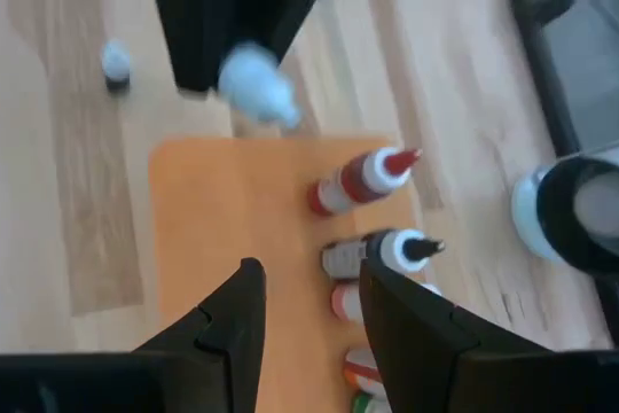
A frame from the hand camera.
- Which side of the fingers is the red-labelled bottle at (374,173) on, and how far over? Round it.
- right 0.05 meters
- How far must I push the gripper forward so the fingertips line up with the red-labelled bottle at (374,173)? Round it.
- 0.14 meters
